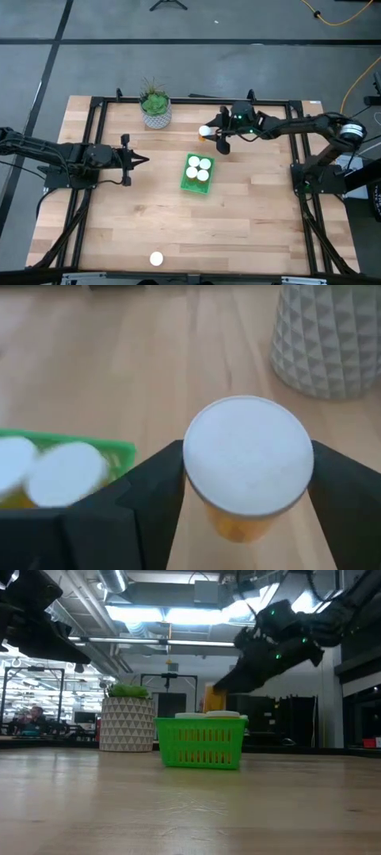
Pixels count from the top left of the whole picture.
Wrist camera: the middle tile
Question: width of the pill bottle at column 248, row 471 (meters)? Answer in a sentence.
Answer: The pill bottle at column 248, row 471 is roughly 0.043 meters across.

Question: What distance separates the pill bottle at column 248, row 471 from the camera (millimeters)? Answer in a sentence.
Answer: The pill bottle at column 248, row 471 has a depth from the camera of 91 millimeters.

